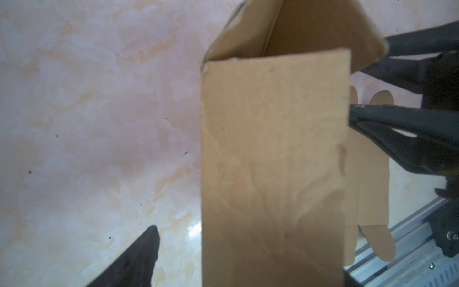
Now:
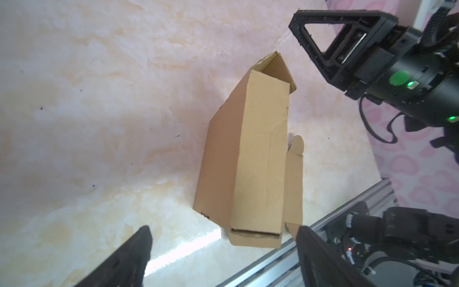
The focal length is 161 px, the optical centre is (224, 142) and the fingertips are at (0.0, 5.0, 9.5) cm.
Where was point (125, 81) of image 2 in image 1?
[99, 103]
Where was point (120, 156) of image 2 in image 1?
[126, 200]
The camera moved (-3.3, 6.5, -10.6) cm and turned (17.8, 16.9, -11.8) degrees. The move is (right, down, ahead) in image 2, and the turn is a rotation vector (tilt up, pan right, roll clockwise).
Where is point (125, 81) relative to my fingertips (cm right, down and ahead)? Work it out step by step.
Match in image 1: (99, 103)
Lens distortion: small
Without the rotation = (99, 103) rotated by (-17.8, -16.9, 11.8) degrees = (20, 113)
Disparity in x = 20 - 125 = -105 px
Pixels from centre = 20 - 224 = -204 px
Depth = (focal length · move right - pixels from centre · move ahead) / disparity = (161 · (-3.3) - (-204) · (-10.6)) / (-105) = (-531.3 - 2162.4) / (-105) = -2693.7 / (-105) = 25.7 cm
Right of the camera ≈ -15.9 cm
Down from the camera ≈ -9.2 cm
From the fingertips = (right, down, depth) - fingertips = (-15.9, -9.2, 25.7) - (0.0, 5.0, 9.5) = (-15.9, -14.2, 16.2) cm
Would closing now pinch that exact spot? no
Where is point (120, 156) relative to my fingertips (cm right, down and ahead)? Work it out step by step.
Match in image 1: (126, 200)
Lens distortion: small
Without the rotation = (126, 200) rotated by (-17.8, -16.9, 11.8) degrees = (-13, 257)
Disparity in x = -13 - 120 = -133 px
Pixels from centre = -13 - 224 = -237 px
Depth = (focal length · move right - pixels from centre · move ahead) / disparity = (161 · (-3.3) - (-237) · (-10.6)) / (-133) = (-531.3 - 2512.2) / (-133) = -3043.5 / (-133) = 22.9 cm
Right of the camera ≈ -14.8 cm
Down from the camera ≈ 1.8 cm
From the fingertips = (right, down, depth) - fingertips = (-14.8, 1.8, 22.9) - (0.0, 5.0, 9.5) = (-14.8, -3.2, 13.4) cm
Would closing now pinch that exact spot? no
